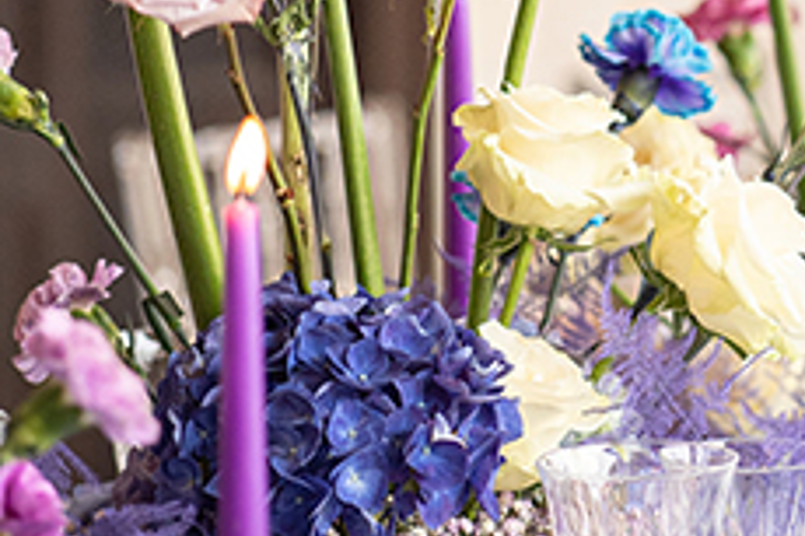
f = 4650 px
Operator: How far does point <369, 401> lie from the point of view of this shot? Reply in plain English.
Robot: Roughly 1.88 meters.
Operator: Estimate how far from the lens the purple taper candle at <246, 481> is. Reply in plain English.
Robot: 1.63 meters or so.
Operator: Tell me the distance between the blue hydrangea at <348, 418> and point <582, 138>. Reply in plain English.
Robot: They're about 0.16 meters apart.
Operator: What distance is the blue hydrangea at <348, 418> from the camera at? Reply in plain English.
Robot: The camera is 1.87 meters from the blue hydrangea at <348, 418>.
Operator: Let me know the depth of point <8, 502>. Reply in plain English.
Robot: 1.69 meters, roughly.
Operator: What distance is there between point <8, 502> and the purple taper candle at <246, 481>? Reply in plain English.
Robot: Roughly 0.11 meters.
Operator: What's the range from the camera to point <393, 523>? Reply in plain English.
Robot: 1.90 meters or so.
